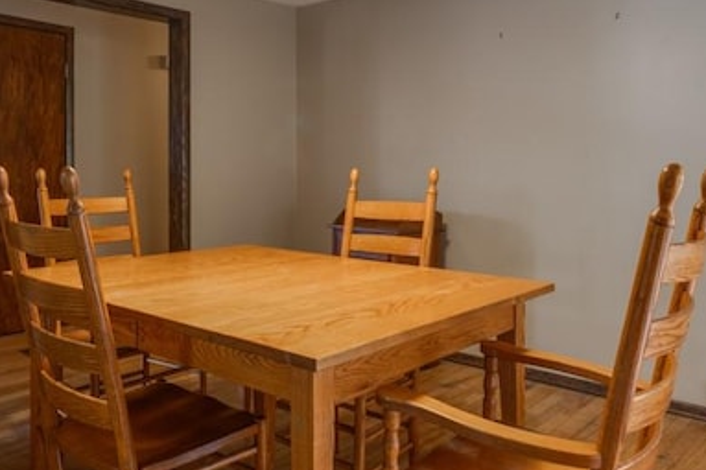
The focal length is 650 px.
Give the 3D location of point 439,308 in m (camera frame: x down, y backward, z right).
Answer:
(0.17, -1.58, 0.20)

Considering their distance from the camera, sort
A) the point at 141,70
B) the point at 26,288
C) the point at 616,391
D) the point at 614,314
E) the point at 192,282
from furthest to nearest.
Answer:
the point at 141,70 > the point at 614,314 > the point at 192,282 > the point at 26,288 > the point at 616,391

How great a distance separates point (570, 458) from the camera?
1110mm

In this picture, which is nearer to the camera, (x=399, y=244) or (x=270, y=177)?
(x=399, y=244)

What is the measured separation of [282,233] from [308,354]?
3.41 metres

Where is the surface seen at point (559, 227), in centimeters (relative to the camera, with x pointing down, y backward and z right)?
(-5, -340, 104)

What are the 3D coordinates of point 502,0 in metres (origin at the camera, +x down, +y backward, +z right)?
(-1.27, -3.50, 0.80)

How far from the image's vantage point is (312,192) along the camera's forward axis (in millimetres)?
4499

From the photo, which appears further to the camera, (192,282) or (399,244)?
(399,244)

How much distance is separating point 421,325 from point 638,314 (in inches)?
18.2

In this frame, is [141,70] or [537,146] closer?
[537,146]

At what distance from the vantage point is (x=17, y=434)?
2.58 m

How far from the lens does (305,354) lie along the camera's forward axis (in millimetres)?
1173

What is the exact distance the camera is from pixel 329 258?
2382 millimetres

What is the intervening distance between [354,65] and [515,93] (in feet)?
3.71

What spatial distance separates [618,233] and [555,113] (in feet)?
2.18

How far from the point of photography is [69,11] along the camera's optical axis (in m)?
4.14

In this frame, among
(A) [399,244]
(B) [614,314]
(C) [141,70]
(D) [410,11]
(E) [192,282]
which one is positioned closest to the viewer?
(E) [192,282]

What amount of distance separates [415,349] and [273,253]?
3.68ft

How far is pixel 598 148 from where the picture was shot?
325 centimetres

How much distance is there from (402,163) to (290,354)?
2.90 meters

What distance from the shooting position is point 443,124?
12.4 ft

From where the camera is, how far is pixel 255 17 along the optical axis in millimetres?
4203
